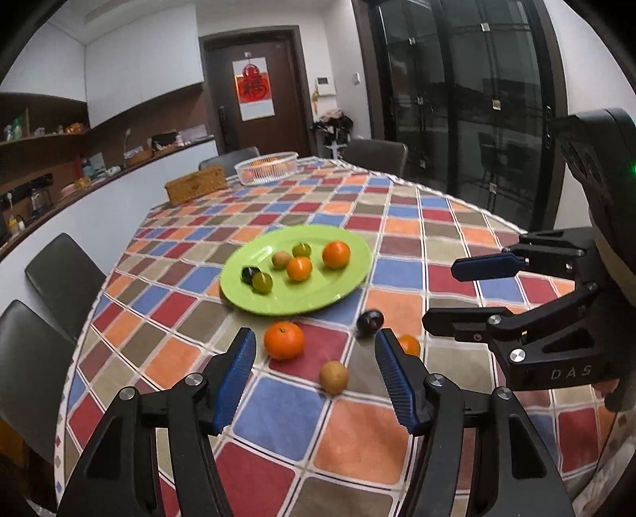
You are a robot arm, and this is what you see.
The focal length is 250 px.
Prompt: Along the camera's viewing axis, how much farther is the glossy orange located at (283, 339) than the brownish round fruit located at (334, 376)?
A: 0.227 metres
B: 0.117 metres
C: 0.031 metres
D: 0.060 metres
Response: C

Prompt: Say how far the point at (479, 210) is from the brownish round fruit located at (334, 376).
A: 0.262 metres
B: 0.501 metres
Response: B

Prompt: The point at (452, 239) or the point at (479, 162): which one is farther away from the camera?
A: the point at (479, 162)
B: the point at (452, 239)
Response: A

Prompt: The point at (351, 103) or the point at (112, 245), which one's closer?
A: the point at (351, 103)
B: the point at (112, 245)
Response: B

